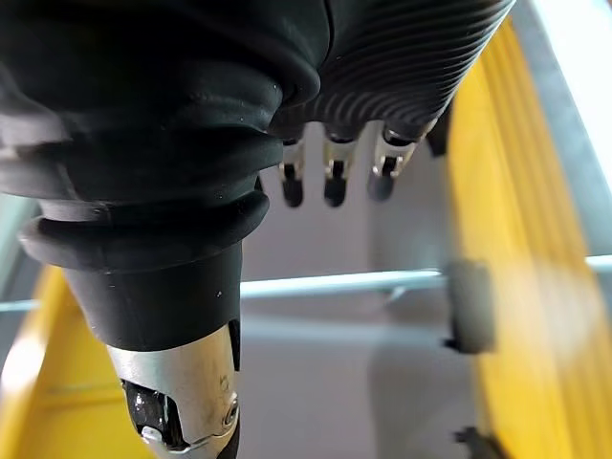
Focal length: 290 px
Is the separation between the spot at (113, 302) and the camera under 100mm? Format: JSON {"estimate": true}
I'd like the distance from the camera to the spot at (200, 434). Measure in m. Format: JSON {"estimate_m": 0.086}
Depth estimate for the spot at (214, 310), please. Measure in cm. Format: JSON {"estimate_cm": 7.4}
